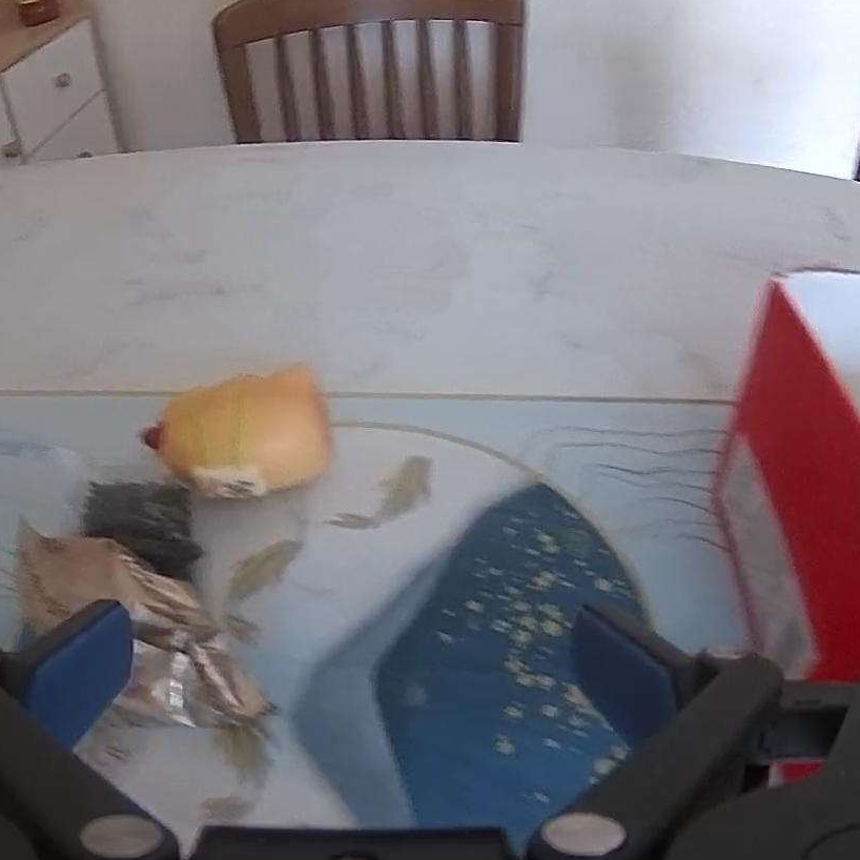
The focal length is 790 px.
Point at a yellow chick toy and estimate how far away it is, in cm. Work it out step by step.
Pixel: (248, 429)
Endpoints: (162, 461), (327, 414)
Span in the image = √((327 − 162)² + (461 − 414)²) = 172 px
Real span ≈ 6.9 cm
Distance from the camera = focal length × real span / span in the image = 790 × 6.9 / 172 = 31.7 cm
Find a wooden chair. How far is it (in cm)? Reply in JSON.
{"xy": [368, 55], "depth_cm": 108.0}
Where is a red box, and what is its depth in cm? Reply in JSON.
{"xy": [847, 541], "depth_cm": 18.7}
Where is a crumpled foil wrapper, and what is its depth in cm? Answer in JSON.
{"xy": [152, 634], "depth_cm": 23.8}
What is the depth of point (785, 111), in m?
1.06
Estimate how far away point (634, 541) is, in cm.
29.4
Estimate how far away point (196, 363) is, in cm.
40.1
